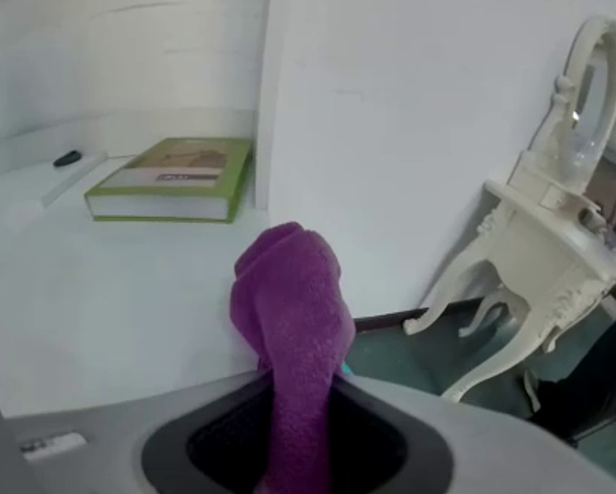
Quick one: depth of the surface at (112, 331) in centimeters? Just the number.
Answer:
11.4
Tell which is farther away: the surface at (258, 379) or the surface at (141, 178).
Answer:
surface at (141, 178)
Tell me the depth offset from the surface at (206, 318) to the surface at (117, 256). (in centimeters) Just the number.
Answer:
2.6
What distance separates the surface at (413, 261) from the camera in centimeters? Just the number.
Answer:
79.4
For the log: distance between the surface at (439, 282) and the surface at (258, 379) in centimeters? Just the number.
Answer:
94.2
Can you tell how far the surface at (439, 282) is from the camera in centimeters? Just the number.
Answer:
84.5
